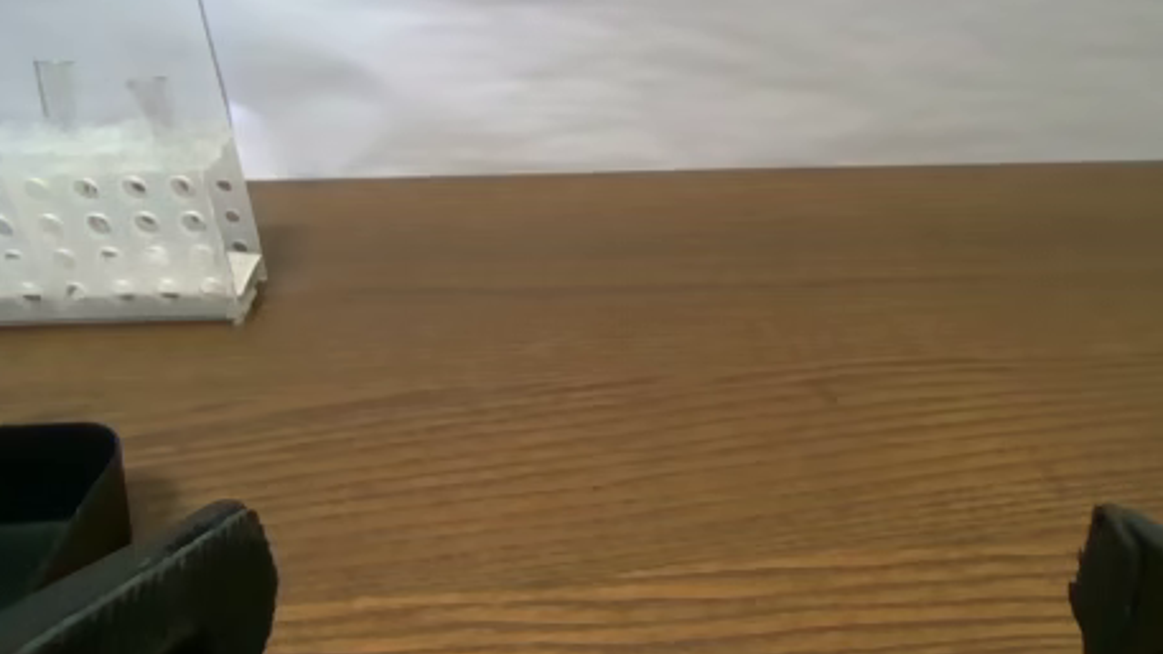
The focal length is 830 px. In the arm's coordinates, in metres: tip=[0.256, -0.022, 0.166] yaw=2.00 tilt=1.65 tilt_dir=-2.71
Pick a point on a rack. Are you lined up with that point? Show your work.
Rack: pixel (57, 237)
Spot straight below the gripper: below the image
Gap right in the image ~ -0.323 m
Gap up in the image ~ 0.278 m
Image right, in the arm's axes = (cos(yaw), sin(yaw)) = (cos(2.00), sin(2.00)) = (-0.416, 0.909)
Image up, in the arm's axes = (-sin(yaw), cos(yaw)) = (-0.909, -0.416)
Move = gap right * image right + gap up * image up = -0.323 * (-0.416, 0.909) + 0.278 * (-0.909, -0.416) = (-0.118, -0.409) m
New position = tip + move = (0.256, -0.022) + (-0.118, -0.409) = (0.138, -0.431) m
Distance to move = sqrt((-0.118)**2 + (-0.409)**2) = 0.426 m
Lined up (within 0.02 m)? 0.426 >= 0.02, so no
